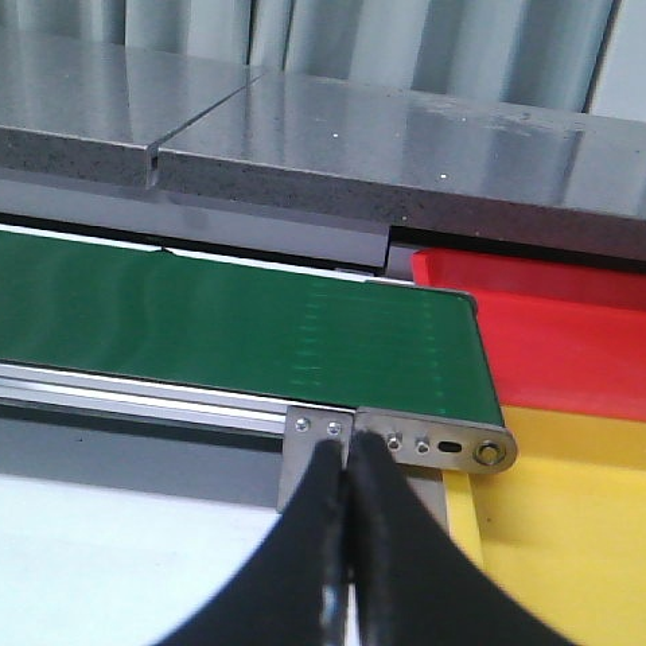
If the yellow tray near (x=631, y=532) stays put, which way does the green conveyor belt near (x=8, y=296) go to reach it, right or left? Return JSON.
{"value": "right"}
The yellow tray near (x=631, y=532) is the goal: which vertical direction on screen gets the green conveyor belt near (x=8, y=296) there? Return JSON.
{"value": "down"}
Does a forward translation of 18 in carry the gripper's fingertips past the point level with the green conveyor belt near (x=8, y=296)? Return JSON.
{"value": true}
